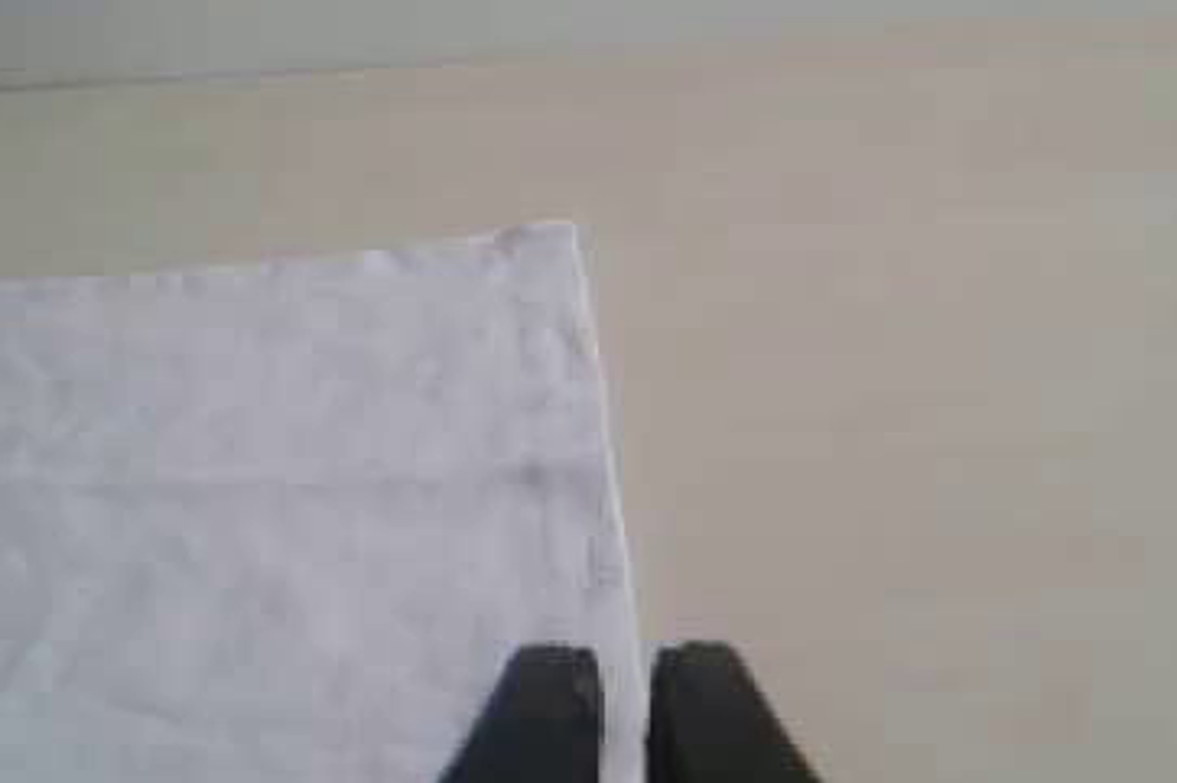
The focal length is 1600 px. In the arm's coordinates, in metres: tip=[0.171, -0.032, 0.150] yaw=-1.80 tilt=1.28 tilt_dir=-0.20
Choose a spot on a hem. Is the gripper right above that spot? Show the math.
Hem: at (599, 446)
Spot straight below the gripper: below the picture
Gap right in the picture ≈ -0.015 m
Gap up in the picture ≈ 0.256 m
Picture right, in the arm's axes = (cos(yaw), sin(yaw)) = (cos(-1.80), sin(-1.80)) = (-0.227, -0.974)
Picture up, in the arm's axes = (-sin(yaw), cos(yaw)) = (0.974, -0.227)
Move = gap right × picture right + gap up × picture up = -0.015 × (-0.227, -0.974) + 0.256 × (0.974, -0.227) = (0.253, -0.044) m
Target = tip + move = (0.171, -0.032) + (0.253, -0.044) = (0.424, -0.076) m
Length of the move = √(0.253² + (-0.044)²) = 0.257 m
Lined up (within 0.02 m)? 0.257 ≥ 0.02, so no
